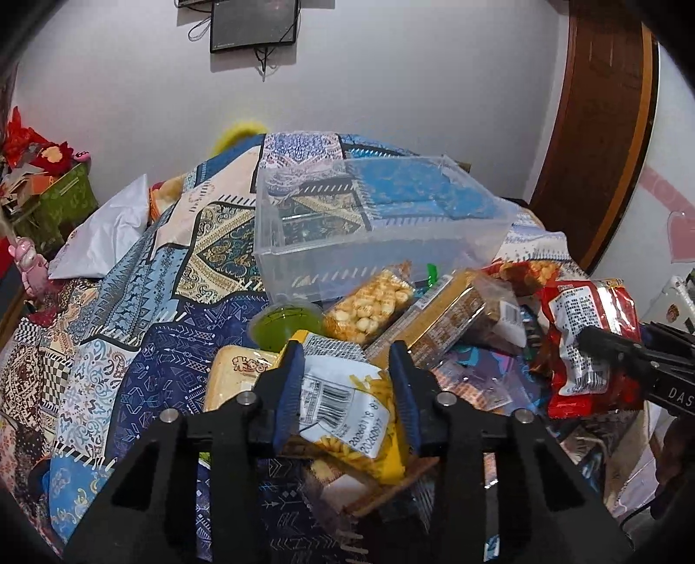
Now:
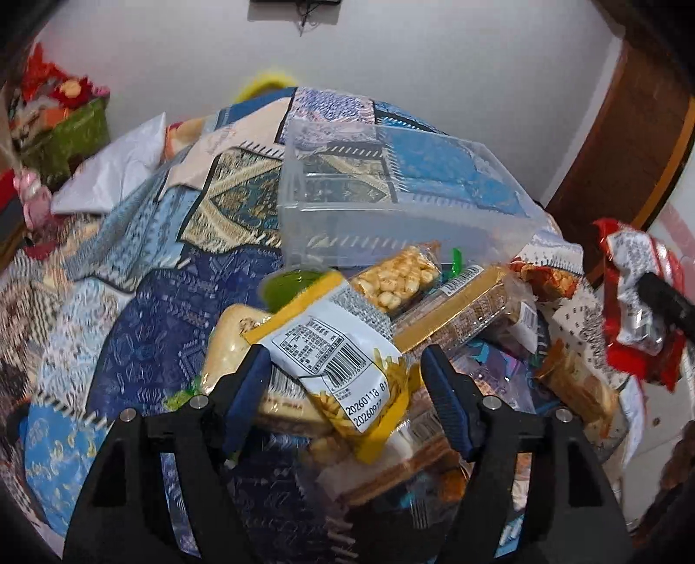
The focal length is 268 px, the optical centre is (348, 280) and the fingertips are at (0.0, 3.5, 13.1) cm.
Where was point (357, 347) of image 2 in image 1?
[335, 383]
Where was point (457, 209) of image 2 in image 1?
[430, 225]
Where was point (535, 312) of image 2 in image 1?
[518, 307]
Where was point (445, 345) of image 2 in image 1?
[426, 356]
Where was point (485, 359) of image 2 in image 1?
[475, 362]
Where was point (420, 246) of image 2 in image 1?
[392, 269]
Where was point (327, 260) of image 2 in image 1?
[311, 297]
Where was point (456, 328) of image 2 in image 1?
[434, 338]
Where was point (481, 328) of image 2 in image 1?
[460, 333]
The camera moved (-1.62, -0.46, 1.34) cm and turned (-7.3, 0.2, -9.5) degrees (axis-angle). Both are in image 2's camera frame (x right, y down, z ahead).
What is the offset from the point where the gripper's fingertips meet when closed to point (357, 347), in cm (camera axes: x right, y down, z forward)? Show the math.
Match in image 1: (335, 383)
Lens distortion: small
Without the rotation = (335, 383) rotated by (7.3, -0.2, 9.5) degrees = (321, 342)
Shift in x = 321 - 357 = -36 px
Pixels from centre = 321 - 348 = -27 px
Depth = (focal length * move right - pixels from centre * move ahead) / shift = (268 * (-1.62) - (-27) * 1.34) / (-36) = (-434.16 - (-36.18)) / (-36) = -397.98 / (-36) = 11.1 cm
Right of the camera = (x - centre x) * depth / focal length = (357 - 348) * 11.1 / 268 = 0.4 cm
Down from the camera = (y - centre y) * depth / focal length = (347 - 280) * 11.1 / 268 = 2.8 cm
Offset = (right, down, depth) - fingertips = (0.4, 2.8, 11.1) - (0.0, 3.5, 13.1) = (0.4, -0.7, -2.0) cm
Between the fingers? maybe
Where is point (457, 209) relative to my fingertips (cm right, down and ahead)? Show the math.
Match in image 1: (430, 225)
Lens distortion: too large to triangulate
Depth ≈ 19.3 cm
Right of the camera ≈ 8.6 cm
Down from the camera ≈ -5.6 cm
Offset = (right, down, depth) - fingertips = (8.6, -5.6, 19.3) - (0.0, 3.5, 13.1) = (8.6, -9.1, 6.2) cm
Between the fingers? no
